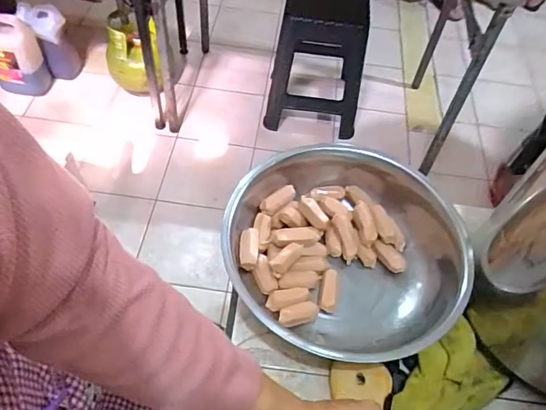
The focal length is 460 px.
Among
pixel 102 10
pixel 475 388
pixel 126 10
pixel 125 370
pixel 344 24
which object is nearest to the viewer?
pixel 125 370

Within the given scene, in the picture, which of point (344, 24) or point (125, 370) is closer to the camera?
point (125, 370)

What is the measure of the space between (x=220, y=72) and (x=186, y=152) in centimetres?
46.0

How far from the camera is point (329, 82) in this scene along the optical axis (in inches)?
81.02

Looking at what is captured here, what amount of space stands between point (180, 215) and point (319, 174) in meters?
1.04

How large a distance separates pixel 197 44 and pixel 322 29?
0.83 metres

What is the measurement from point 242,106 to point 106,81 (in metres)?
0.58

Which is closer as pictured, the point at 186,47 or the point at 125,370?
the point at 125,370

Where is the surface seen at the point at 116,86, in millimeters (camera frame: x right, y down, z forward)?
(-670, -506, 1967)

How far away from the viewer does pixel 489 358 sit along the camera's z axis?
494 mm

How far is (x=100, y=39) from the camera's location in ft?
7.01

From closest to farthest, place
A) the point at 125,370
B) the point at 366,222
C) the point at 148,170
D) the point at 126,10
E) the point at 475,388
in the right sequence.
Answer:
the point at 125,370 → the point at 475,388 → the point at 366,222 → the point at 148,170 → the point at 126,10

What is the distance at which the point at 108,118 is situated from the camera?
6.288 feet

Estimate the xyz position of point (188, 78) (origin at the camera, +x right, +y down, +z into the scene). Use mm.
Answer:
(-382, -570, 2085)

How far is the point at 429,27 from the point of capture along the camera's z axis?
2.23 meters

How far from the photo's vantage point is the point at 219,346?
0.33 metres

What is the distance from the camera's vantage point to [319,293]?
1.717ft

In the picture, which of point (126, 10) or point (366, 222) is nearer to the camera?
point (366, 222)

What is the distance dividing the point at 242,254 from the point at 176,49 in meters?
1.83

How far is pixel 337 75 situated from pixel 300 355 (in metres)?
1.84

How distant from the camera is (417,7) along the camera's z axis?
243.1 cm

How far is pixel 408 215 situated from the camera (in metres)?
0.61

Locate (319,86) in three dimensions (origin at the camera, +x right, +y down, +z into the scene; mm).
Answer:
(205, -519, 2018)
